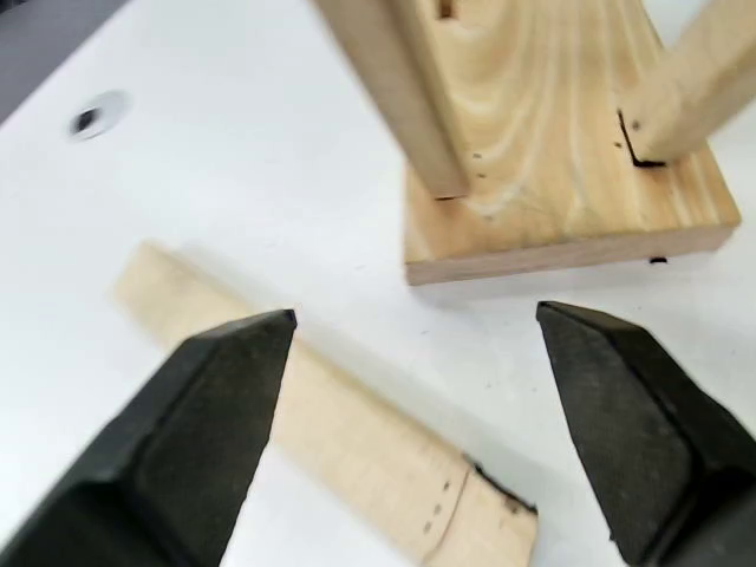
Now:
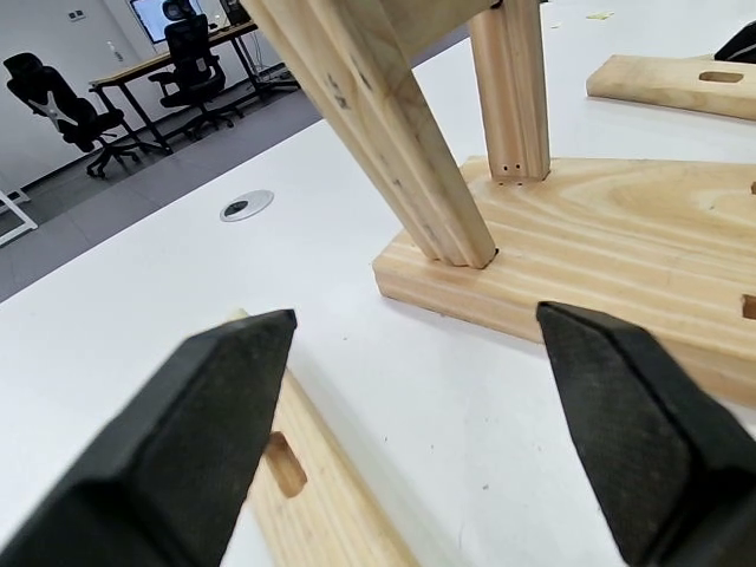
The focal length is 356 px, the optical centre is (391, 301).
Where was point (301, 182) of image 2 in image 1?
[163, 73]
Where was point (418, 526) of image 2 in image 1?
[377, 374]
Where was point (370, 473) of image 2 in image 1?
[330, 350]
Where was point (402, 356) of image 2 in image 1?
[332, 249]
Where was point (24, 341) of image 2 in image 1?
out of view
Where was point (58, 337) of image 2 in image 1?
out of view
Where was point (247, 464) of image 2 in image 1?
on the gripper
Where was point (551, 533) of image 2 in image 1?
[471, 351]
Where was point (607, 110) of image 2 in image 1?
out of view
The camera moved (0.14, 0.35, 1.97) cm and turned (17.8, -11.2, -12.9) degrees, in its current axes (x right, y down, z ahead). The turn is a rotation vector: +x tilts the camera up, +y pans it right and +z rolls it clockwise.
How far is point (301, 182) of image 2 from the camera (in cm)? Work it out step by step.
Match in image 1: (163, 73)
Lens distortion: small
With the camera's turn undone = (163, 73) rotated by (-17.8, 11.2, 12.9) degrees = (306, 190)
Shift in y = 190 - 182 = 8 px, too small to triangulate
Depth by eye ≈ 41.0 cm
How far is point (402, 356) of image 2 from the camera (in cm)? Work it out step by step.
Match in image 1: (332, 249)
Lens distortion: small
With the camera's turn undone = (332, 249) rotated by (-17.8, 11.2, 12.9) degrees = (403, 356)
Shift in x = 403 - 402 = 1 px, too small to triangulate
Depth by eye ≈ 20.3 cm
